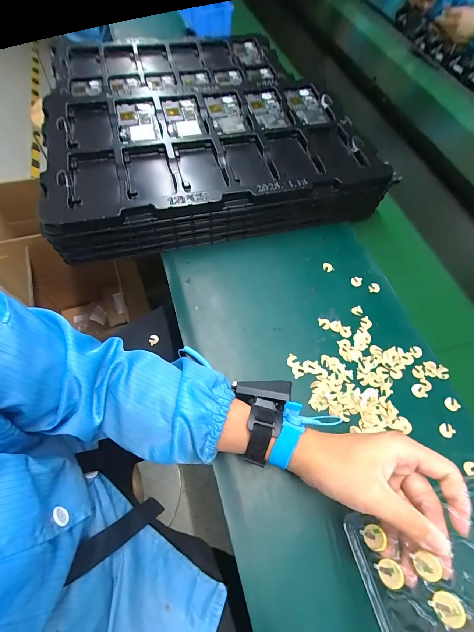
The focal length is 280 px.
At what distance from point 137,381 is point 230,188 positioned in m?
0.315

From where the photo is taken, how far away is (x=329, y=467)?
25.7 cm

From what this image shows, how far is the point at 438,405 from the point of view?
1.264 ft

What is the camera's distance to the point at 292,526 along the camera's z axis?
31.3 centimetres

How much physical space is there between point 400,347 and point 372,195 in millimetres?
280

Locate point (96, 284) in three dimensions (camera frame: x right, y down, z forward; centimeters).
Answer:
(-47.7, -10.6, 94.2)

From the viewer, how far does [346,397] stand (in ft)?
1.244

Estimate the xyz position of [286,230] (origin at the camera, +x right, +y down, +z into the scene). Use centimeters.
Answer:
(9.4, -16.1, 52.3)

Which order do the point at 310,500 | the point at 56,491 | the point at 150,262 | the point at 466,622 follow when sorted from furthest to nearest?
the point at 150,262
the point at 310,500
the point at 56,491
the point at 466,622

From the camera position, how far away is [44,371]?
267 millimetres

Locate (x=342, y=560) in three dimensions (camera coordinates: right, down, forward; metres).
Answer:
(0.117, 0.271, 0.306)

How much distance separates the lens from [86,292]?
95.3 centimetres

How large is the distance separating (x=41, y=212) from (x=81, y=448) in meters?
0.350

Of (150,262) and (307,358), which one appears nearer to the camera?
(307,358)

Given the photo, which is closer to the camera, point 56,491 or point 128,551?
point 56,491

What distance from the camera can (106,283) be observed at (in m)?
0.948

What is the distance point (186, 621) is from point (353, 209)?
69.1 cm

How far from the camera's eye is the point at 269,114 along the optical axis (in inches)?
21.66

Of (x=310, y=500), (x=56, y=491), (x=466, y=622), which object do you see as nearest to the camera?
(x=466, y=622)

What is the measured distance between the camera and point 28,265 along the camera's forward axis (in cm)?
83.4

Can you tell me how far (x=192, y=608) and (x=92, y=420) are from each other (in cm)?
31.9

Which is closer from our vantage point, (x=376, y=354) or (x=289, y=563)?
(x=289, y=563)

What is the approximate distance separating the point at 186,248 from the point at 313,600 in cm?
49.6
